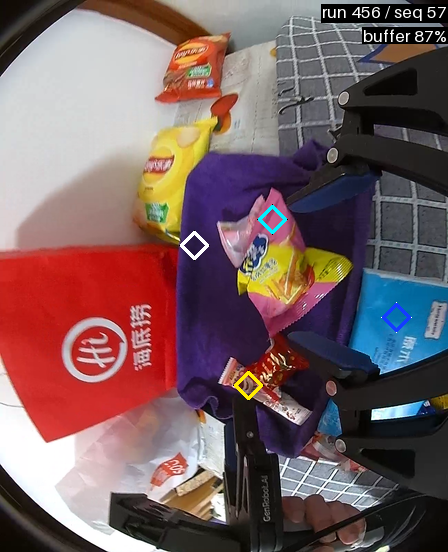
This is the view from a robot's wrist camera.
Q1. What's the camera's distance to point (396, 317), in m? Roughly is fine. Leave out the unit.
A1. 0.11

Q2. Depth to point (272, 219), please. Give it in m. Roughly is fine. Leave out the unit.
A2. 0.17

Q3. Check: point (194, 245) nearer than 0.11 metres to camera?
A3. nope

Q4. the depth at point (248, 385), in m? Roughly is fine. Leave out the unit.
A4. 0.23

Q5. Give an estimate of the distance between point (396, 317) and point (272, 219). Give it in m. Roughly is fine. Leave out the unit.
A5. 0.12

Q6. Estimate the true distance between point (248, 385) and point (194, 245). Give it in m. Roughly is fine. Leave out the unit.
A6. 0.19

